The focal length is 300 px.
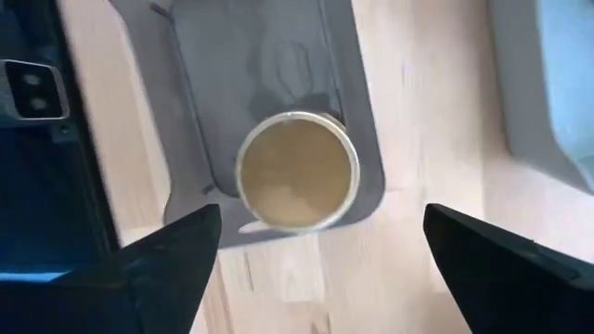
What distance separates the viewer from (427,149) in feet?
0.811

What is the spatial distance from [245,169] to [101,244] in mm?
222

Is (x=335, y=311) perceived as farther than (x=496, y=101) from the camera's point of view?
Yes

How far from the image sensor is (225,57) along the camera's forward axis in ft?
0.809

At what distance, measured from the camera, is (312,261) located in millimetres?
274

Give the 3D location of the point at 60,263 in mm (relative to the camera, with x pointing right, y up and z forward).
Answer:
(-227, -93, 289)

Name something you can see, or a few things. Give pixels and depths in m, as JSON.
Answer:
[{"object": "tan-topped cylinder", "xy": [297, 171], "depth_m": 0.140}]

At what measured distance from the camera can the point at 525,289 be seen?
0.068 meters

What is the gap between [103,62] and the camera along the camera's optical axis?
0.257 metres

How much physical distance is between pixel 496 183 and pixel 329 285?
0.167 m

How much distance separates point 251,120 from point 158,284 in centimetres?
20.0

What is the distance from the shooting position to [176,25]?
0.246 metres

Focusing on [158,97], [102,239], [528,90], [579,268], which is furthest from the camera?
[102,239]

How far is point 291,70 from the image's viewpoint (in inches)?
9.63

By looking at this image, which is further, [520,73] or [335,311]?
[335,311]

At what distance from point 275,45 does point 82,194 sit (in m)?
0.215

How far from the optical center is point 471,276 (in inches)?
3.38

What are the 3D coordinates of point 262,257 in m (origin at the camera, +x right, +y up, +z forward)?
(-0.032, -0.083, 0.278)
